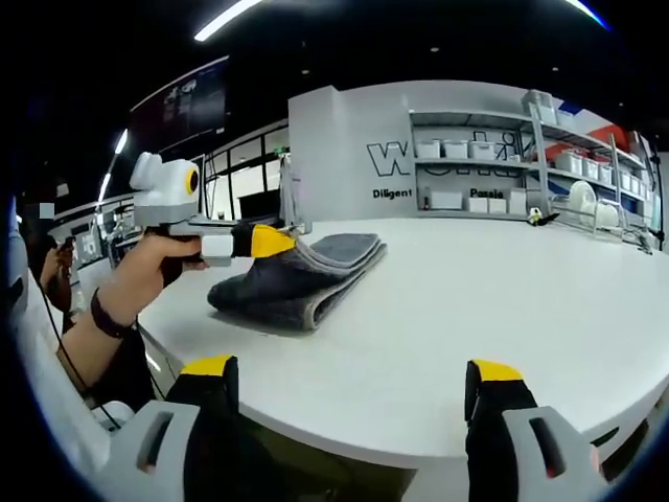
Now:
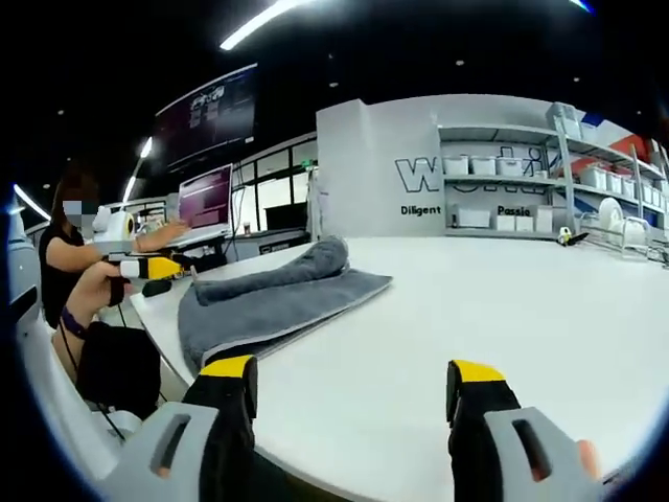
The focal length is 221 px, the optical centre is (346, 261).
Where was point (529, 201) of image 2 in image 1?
[502, 184]
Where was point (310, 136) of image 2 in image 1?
[282, 123]
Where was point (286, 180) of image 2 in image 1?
[259, 168]
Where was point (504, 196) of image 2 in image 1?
[477, 178]
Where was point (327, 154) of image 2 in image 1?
[299, 140]
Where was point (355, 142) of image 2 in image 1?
[327, 128]
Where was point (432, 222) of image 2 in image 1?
[404, 204]
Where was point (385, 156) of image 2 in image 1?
[357, 141]
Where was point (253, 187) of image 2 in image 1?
[226, 177]
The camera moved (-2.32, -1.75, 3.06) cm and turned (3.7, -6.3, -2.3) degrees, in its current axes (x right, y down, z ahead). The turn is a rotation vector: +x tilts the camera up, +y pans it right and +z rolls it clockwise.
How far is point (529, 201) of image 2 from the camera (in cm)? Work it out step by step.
Match in image 1: (502, 184)
Lens distortion: too large to triangulate
Estimated depth ≈ 200.1 cm
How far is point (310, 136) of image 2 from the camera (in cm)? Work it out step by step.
Match in image 1: (282, 123)
Lens distortion: too large to triangulate
Estimated depth ≈ 361.3 cm
